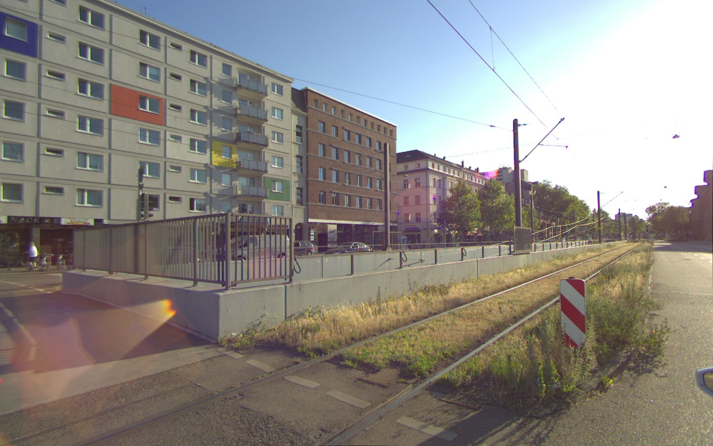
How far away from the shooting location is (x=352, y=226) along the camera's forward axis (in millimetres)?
53779

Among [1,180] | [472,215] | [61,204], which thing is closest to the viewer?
[1,180]

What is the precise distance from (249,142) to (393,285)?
114ft

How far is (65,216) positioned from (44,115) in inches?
285

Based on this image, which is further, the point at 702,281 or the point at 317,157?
the point at 317,157

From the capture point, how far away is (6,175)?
25.4 metres

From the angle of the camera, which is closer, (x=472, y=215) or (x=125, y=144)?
(x=125, y=144)

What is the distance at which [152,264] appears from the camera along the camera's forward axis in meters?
7.22

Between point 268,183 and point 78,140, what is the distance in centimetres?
1797

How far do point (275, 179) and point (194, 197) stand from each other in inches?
403

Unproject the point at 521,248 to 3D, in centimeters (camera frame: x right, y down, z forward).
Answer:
(801, 109, 1806)

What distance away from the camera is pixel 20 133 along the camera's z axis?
85.5ft

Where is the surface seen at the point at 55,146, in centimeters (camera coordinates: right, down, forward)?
(-2286, -575, 2751)

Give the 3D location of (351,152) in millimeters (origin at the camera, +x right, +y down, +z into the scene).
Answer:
(-1073, -10466, 54224)

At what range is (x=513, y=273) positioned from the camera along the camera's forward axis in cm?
1355

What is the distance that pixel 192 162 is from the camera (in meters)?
35.6

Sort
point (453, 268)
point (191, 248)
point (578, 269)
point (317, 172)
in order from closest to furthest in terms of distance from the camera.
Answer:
point (191, 248) → point (453, 268) → point (578, 269) → point (317, 172)

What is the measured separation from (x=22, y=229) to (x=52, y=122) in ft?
26.8

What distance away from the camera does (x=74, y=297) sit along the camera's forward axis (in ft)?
28.4

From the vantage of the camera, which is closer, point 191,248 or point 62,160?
point 191,248

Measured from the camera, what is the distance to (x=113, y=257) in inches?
337

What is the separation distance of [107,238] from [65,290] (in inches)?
110

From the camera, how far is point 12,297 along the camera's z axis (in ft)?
29.7
